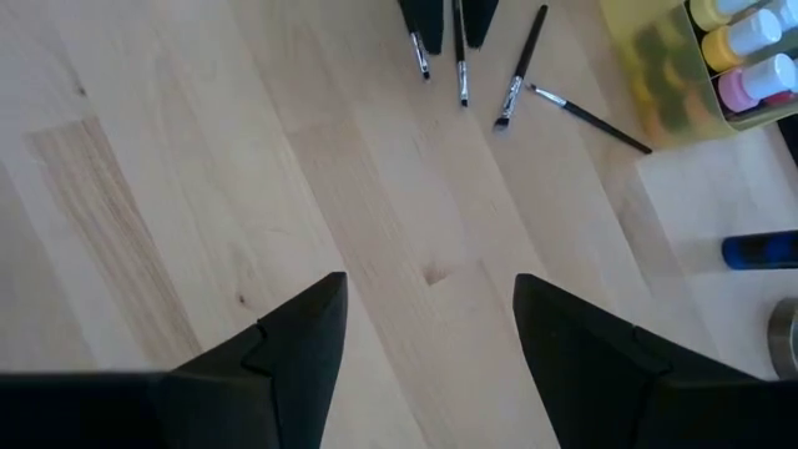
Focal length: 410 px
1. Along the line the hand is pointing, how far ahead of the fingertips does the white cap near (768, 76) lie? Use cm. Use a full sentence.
To be level with the white cap near (768, 76), the gripper must still advance 21.7 cm.
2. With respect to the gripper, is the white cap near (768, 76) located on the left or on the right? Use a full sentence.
To reach the white cap near (768, 76), the hand has to go right.
